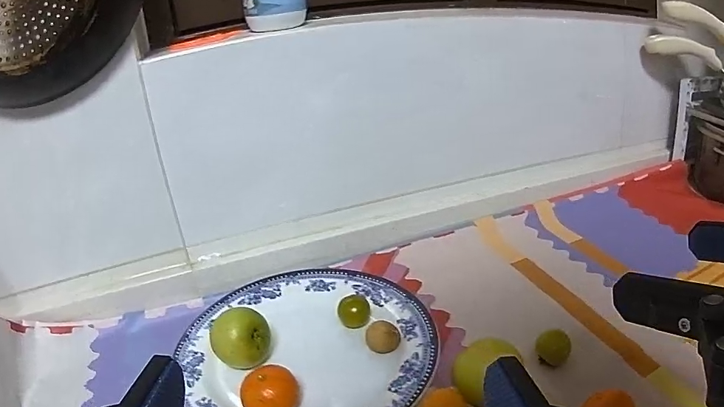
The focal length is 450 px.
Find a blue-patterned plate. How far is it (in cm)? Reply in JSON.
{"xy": [357, 391], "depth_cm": 32.4}
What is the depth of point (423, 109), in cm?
44.4
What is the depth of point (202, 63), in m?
0.364
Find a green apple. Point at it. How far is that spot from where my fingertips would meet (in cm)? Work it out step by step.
Where the fingertips would meet: pixel (332, 359), depth ≈ 13.1 cm
Green apple: pixel (238, 334), depth ≈ 34.1 cm
Forward = object depth - fingertip depth = 34.1 - 13.1 = 21.0 cm
Right of the fingertips ≈ -7.4 cm
Down from the fingertips ≈ 3.7 cm
Distance = √(forward² + right² + down²) = √(21.0² + (-7.4)² + 3.7²) = 22.6 cm
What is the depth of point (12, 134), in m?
0.331
